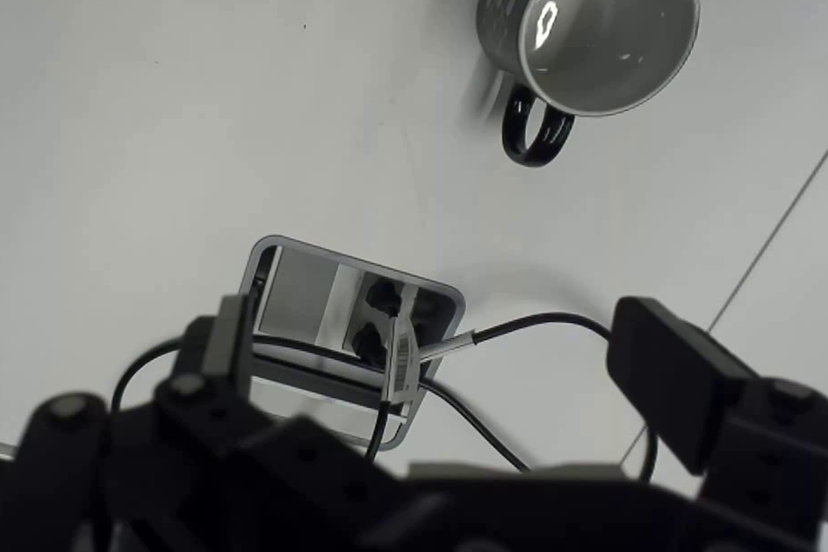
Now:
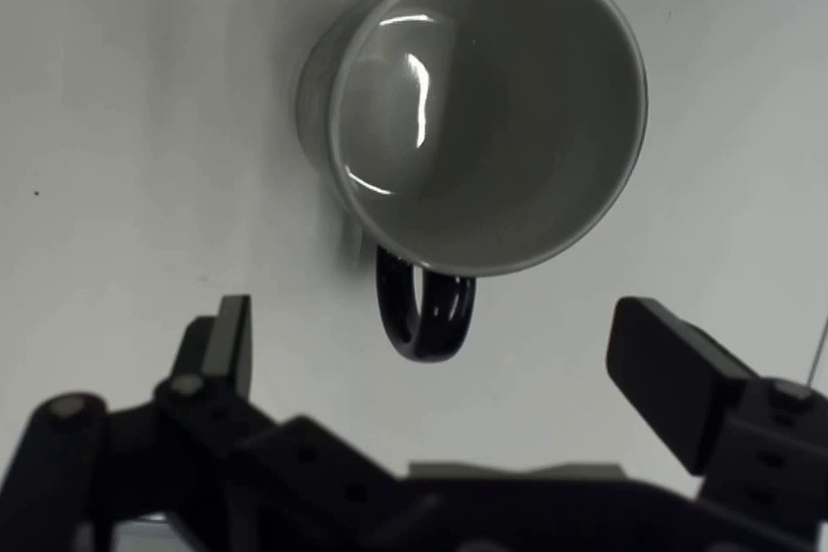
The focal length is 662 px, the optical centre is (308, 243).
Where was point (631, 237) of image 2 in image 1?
[673, 127]
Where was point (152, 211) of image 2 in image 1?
[371, 53]
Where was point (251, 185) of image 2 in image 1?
[436, 47]
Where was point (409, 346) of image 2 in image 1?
[519, 156]
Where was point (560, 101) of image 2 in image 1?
[649, 27]
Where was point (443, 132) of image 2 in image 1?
[568, 34]
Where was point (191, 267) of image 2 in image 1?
[386, 94]
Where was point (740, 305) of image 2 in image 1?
[733, 187]
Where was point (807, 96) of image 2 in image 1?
[818, 52]
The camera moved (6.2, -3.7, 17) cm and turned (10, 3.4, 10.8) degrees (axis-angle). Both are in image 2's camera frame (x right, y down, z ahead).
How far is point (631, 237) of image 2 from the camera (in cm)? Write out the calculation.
Match in image 1: (673, 127)
Lens distortion: small
With the camera's turn undone = (673, 127) rotated by (-10, -3.4, -10.8) degrees = (600, 186)
Parallax in y = 186 - 237 = -51 px
Pixels from centre = 186 - 243 = -57 px
Depth = (focal length * move down - pixels from centre * move ahead) / parallax = (662 * (-3.7) - (-57) * 17) / (-51) = (-2449.4 - (-969)) / (-51) = -1480.4 / (-51) = 29.0 cm
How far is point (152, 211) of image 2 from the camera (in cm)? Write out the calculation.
Match in image 1: (371, 53)
Lens distortion: small
With the camera's turn undone = (371, 53) rotated by (-10, -3.4, -10.8) degrees = (305, 169)
Parallax in x = 305 - 152 = 153 px
Pixels from centre = 305 - 308 = -3 px
Depth = (focal length * move right - pixels from centre * move ahead) / parallax = (662 * 6.2 - (-3) * 17) / 153 = (4104.4 - (-51)) / 153 = 4155.4 / 153 = 27.2 cm
